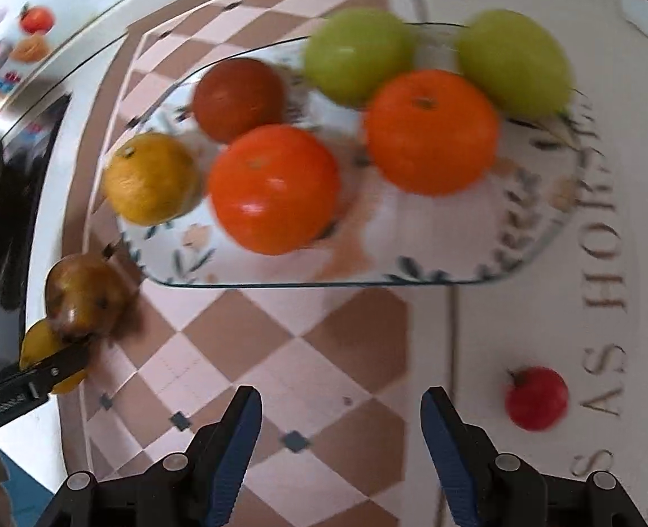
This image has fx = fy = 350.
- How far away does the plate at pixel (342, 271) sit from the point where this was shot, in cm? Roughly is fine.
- 16 cm
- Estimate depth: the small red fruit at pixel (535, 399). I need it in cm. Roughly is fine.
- 13 cm
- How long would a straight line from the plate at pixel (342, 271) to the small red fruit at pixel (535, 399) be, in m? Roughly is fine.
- 0.11 m
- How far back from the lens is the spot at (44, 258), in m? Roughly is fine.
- 0.29 m
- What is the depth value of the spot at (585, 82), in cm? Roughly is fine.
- 16 cm
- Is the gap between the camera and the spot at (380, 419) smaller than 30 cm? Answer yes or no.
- Yes
